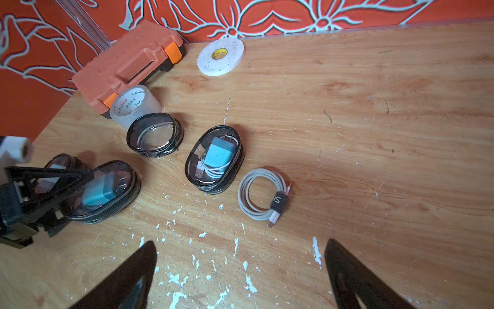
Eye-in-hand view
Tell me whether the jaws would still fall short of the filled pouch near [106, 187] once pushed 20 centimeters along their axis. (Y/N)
N
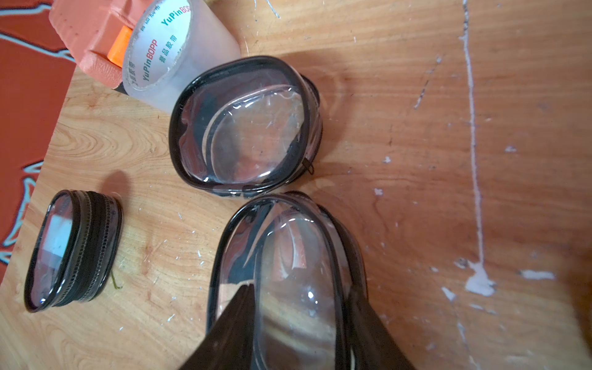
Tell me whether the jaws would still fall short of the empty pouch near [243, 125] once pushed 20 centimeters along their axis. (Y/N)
N
